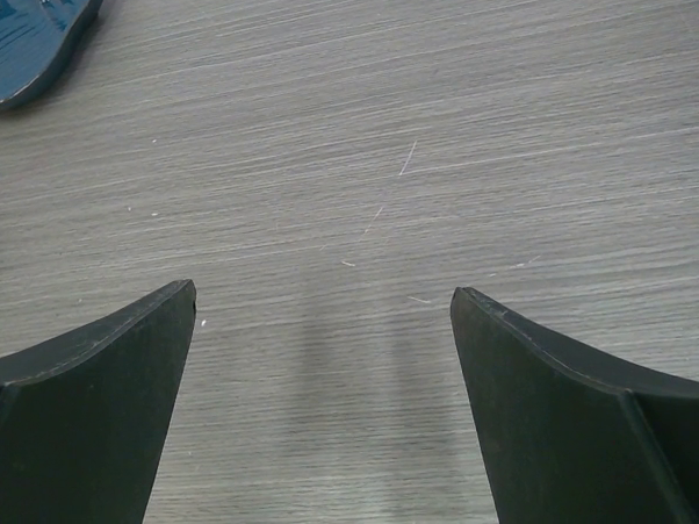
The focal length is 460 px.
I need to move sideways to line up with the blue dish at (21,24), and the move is 27.9 cm to the left.
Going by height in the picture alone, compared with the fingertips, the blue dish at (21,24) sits higher.
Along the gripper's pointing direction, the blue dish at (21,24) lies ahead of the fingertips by 33.2 cm.
